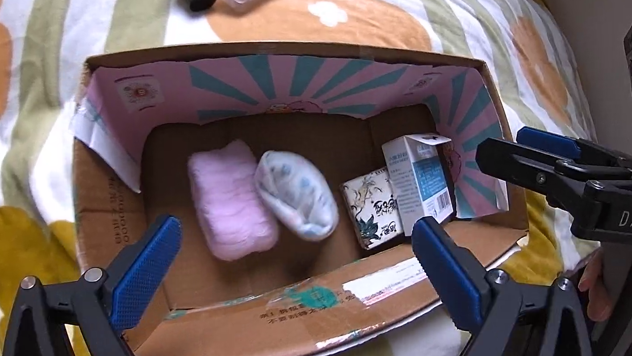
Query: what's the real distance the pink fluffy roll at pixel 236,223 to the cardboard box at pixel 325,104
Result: 4.8 inches.
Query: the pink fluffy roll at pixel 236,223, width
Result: 1.8 inches.
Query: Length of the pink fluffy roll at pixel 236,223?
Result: 3.0 inches.
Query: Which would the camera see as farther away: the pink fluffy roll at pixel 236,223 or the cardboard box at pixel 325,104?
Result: The cardboard box.
